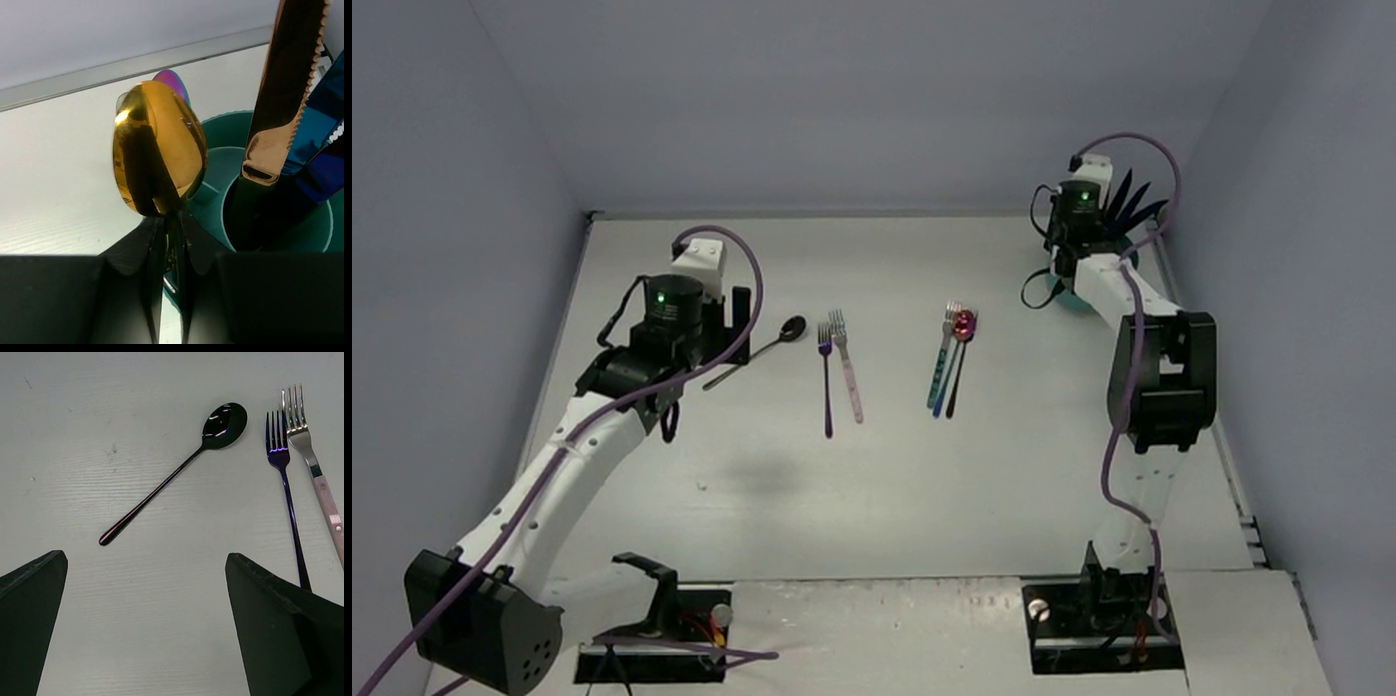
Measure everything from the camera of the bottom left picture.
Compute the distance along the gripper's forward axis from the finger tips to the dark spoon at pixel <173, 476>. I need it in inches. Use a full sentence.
The dark spoon at pixel <173, 476> lies ahead of the gripper tips, along the gripper axis, by 7.1 in.
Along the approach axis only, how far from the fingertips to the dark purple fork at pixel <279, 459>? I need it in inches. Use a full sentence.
The forward offset of the dark purple fork at pixel <279, 459> from the gripper's fingertips along the gripper's pointing direction is 7.5 in.
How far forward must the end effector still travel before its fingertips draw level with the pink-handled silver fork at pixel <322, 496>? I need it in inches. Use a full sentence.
In the pointing direction, the distance still to close between the jaws and the pink-handled silver fork at pixel <322, 496> is 6.0 in.
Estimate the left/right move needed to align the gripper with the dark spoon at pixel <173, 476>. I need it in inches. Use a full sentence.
For the fingers to line up with the dark spoon at pixel <173, 476>, the hand should shift 0.9 in right.
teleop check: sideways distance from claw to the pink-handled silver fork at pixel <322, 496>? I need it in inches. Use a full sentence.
For the fingers to line up with the pink-handled silver fork at pixel <322, 496>, the hand should shift 6.9 in right.
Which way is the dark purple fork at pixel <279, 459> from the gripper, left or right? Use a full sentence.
Relative to my fingers, the dark purple fork at pixel <279, 459> is on my right.
